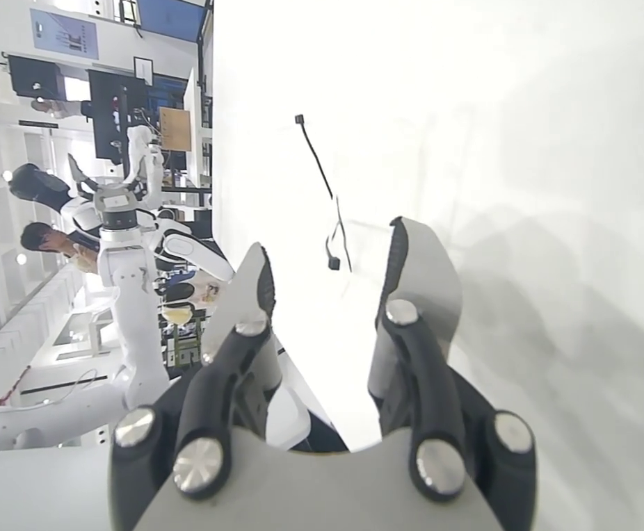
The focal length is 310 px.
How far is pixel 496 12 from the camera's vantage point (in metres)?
0.10

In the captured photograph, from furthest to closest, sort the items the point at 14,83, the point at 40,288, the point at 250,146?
the point at 40,288, the point at 14,83, the point at 250,146

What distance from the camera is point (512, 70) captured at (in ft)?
0.31

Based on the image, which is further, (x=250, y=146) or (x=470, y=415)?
(x=250, y=146)

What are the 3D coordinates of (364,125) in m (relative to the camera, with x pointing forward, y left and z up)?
(0.187, -0.027, 0.089)

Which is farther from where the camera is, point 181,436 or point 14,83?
point 14,83

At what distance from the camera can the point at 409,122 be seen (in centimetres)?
14.6

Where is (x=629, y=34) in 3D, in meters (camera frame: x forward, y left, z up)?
(0.066, -0.077, 0.058)

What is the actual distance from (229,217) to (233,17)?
1.125ft

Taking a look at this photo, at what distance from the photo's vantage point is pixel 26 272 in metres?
4.55

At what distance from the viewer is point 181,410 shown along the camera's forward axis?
75 millimetres

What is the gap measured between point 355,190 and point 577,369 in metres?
0.15

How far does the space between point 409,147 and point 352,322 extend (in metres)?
0.12

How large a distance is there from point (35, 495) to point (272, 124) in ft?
1.68

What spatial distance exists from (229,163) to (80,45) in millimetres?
4766

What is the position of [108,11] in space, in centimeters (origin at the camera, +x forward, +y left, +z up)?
(398.7, 269.1, 325.5)

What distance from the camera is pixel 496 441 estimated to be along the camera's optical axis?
0.06 m

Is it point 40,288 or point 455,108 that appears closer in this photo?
point 455,108

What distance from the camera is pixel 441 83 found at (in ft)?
0.41

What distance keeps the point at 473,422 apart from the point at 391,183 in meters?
0.12

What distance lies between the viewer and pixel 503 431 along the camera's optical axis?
0.06m

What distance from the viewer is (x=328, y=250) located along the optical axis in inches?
9.60

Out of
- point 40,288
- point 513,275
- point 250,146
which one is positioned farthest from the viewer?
point 40,288
